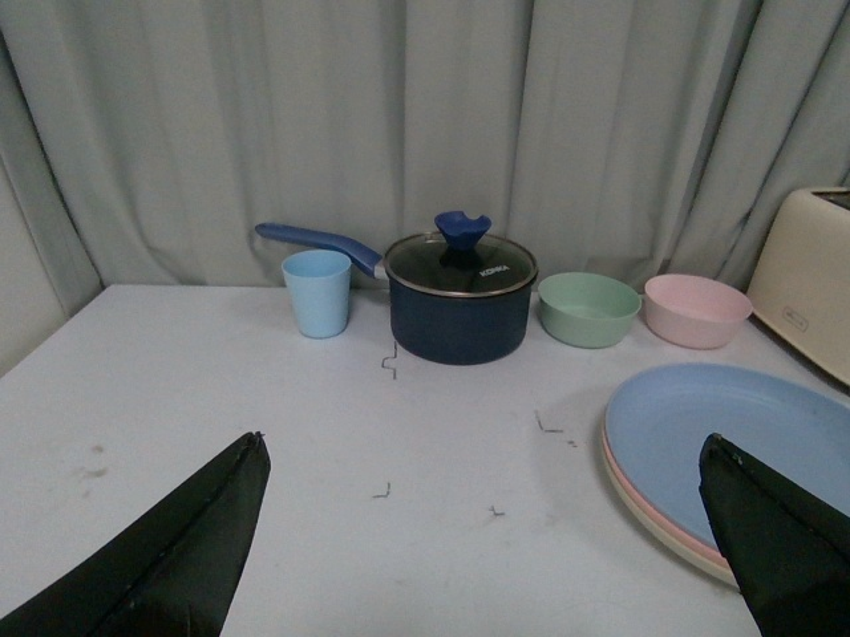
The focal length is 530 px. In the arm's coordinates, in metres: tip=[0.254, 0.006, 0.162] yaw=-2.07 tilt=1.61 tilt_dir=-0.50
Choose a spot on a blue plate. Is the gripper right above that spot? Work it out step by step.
Blue plate: at (666, 410)
Going straight down, the gripper lands: below the image
Offset right in the image: about 0.226 m
Offset up in the image: about 0.315 m
Image right, in the arm's axes = (cos(yaw), sin(yaw)) = (cos(-2.07), sin(-2.07)) = (-0.479, -0.878)
Image up, in the arm's axes = (-sin(yaw), cos(yaw)) = (0.878, -0.479)
Move = offset right * image right + offset up * image up = 0.226 * (-0.479, -0.878) + 0.315 * (0.878, -0.479) = (0.168, -0.349) m
Target = tip + move = (0.254, 0.006) + (0.168, -0.349) = (0.422, -0.343) m
Length of the move = sqrt(0.168^2 + (-0.349)^2) = 0.387 m
Lined up (within 0.02 m)? 0.387 >= 0.02, so no
